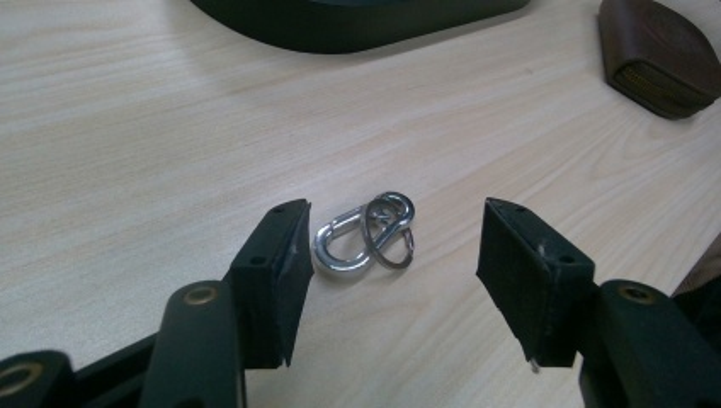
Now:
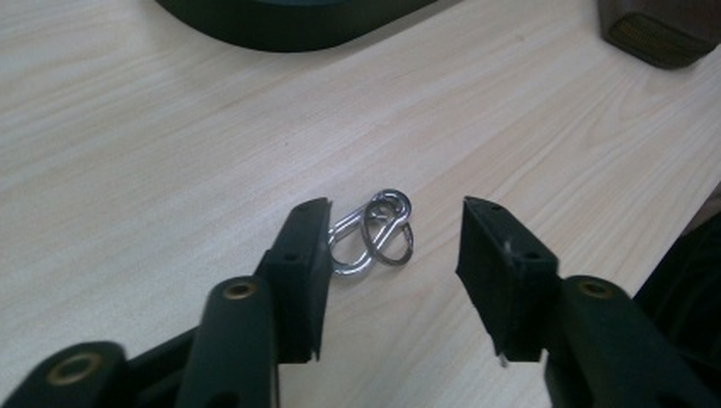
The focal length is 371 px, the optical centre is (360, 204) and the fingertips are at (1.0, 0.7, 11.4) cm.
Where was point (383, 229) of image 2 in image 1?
[383, 230]
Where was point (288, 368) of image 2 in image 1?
[256, 374]
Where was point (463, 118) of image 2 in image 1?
[471, 135]
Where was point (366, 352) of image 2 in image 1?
[354, 360]
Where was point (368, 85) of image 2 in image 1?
[378, 93]
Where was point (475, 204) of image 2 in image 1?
[498, 206]
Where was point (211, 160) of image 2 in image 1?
[211, 141]
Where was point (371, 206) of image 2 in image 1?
[373, 206]
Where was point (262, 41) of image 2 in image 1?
[276, 35]
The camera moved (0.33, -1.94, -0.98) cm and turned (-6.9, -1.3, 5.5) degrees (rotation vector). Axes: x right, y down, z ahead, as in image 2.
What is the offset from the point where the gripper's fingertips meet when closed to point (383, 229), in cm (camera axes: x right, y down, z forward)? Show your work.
Match in image 1: (383, 230)
Lens distortion: small
Corrected for the turn = (383, 230) rotated by (6.9, 1.3, -5.5) degrees = (392, 183)
Shift in y = 183 - 229 = -46 px
Pixels from centre = 183 - 204 = -21 px
Depth = (focal length · move down - pixels from centre · move ahead) / shift = (371 · (-1.94) - (-21) · (-0.98)) / (-46) = (-719.74 - 20.58) / (-46) = -740.32 / (-46) = 16.1 cm
Right of the camera = (x - centre x) · depth / focal length = (383 - 360) · 16.1 / 371 = 1.0 cm
Down from the camera = (y - centre y) · depth / focal length = (229 - 204) · 16.1 / 371 = 1.1 cm
From the fingertips = (right, down, depth) - fingertips = (1.0, 1.1, 16.1) - (1.0, 0.7, 11.4) = (0.0, 0.4, 4.7) cm
Between the fingers? no
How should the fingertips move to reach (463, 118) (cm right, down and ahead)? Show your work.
Match in image 1: (471, 135)
Lens distortion: small
Corrected for the turn = (471, 135) rotated by (6.9, 1.3, -5.5) degrees = (474, 76)
Shift in y = 76 - 118 = -42 px
Pixels from centre = 76 - 204 = -128 px
Depth = (focal length · move down - pixels from centre · move ahead) / shift = (371 · (-1.94) - (-128) · (-0.98)) / (-42) = (-719.74 - 125.44) / (-42) = -845.18 / (-42) = 20.1 cm
Right of the camera = (x - centre x) · depth / focal length = (463 - 360) · 20.1 / 371 = 5.6 cm
Down from the camera = (y - centre y) · depth / focal length = (118 - 204) · 20.1 / 371 = -4.7 cm
From the fingertips = (right, down, depth) - fingertips = (5.6, -4.7, 20.1) - (1.0, 0.7, 11.4) = (4.6, -5.4, 8.7) cm
Between the fingers? no
